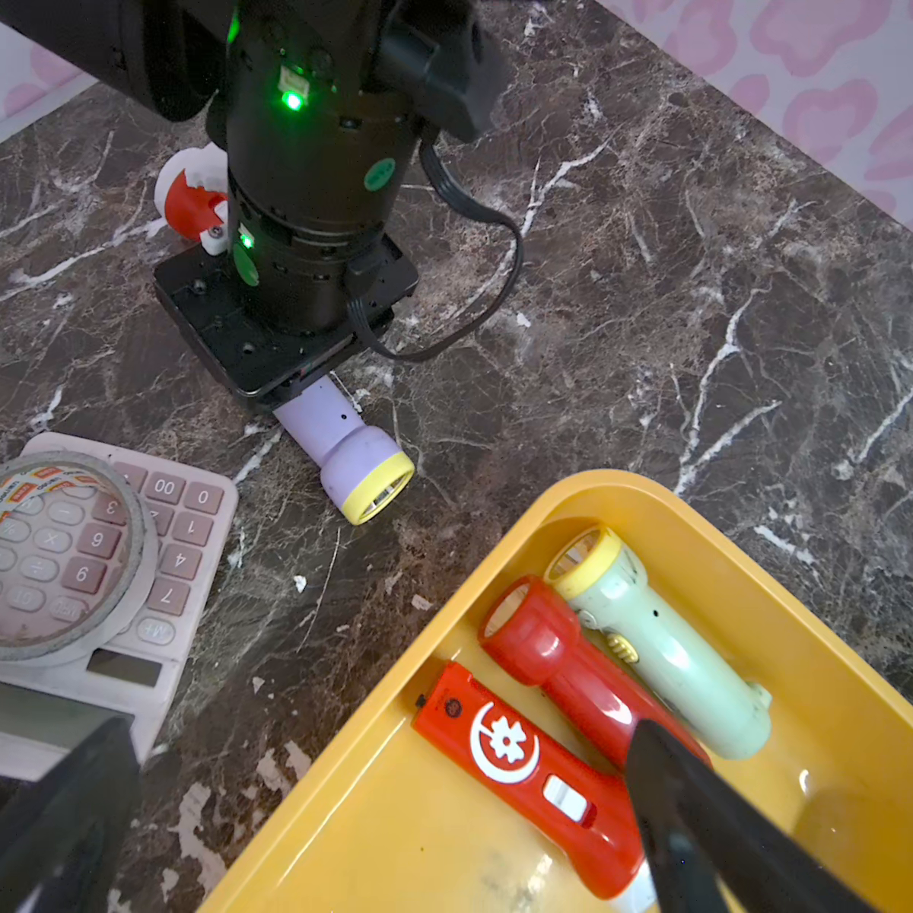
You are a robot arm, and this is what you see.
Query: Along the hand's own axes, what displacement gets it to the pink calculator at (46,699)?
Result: 149 mm left, 106 mm down, 94 mm forward
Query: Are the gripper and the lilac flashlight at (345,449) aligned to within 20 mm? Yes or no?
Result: No
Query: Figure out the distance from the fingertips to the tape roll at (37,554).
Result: Around 234 mm
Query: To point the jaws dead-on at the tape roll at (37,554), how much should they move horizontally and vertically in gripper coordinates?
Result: 171 mm left, 69 mm down
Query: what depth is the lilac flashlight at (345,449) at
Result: Around 267 mm
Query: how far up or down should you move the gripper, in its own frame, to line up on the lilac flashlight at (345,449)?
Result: 31 mm down
